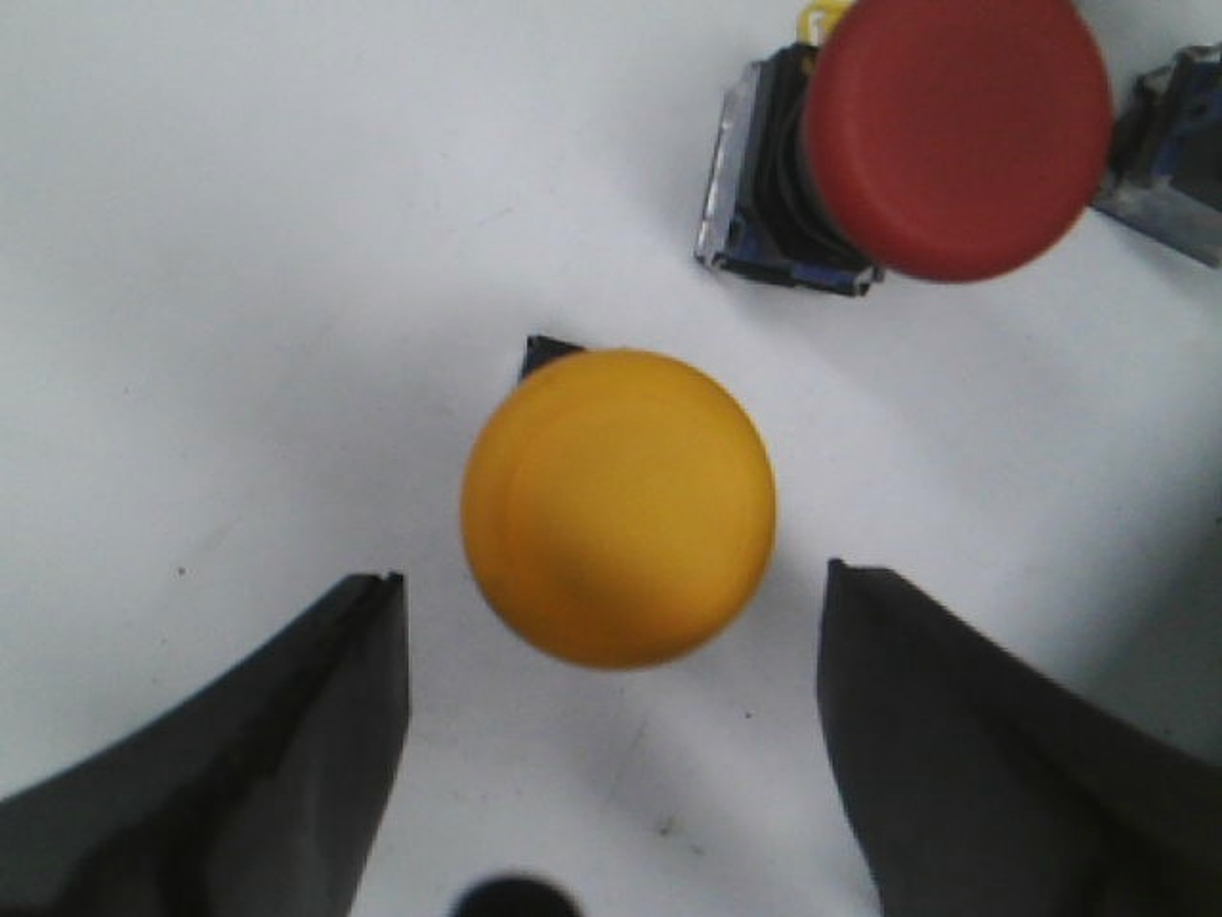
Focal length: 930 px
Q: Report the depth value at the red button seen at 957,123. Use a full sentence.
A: The distance from the camera to the red button seen at 957,123 is 11.2 cm.
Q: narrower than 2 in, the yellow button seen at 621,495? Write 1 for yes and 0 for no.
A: 1
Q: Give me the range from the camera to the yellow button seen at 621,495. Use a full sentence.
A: The camera is separated from the yellow button seen at 621,495 by 10.9 cm.
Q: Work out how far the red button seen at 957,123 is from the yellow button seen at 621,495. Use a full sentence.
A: Measured point to point, the red button seen at 957,123 and the yellow button seen at 621,495 are 6.0 cm apart.
